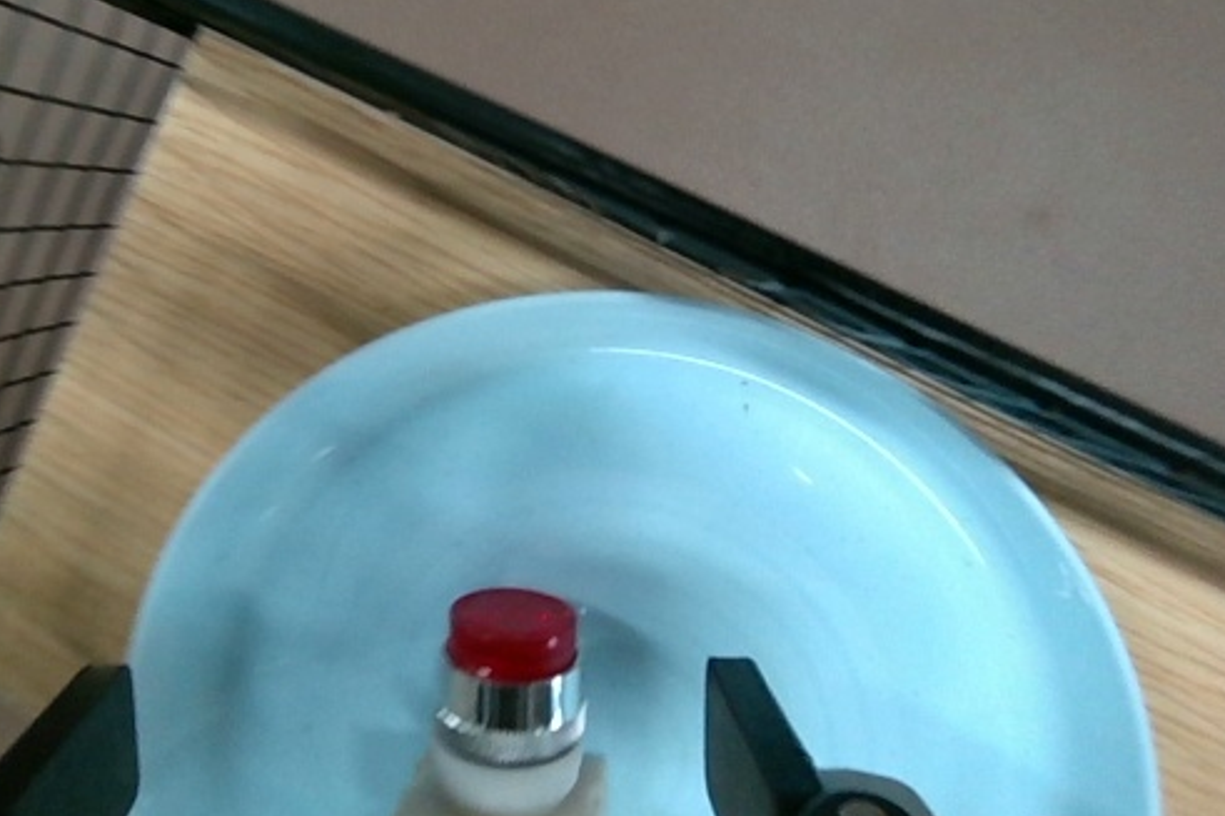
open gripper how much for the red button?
2.2 centimeters
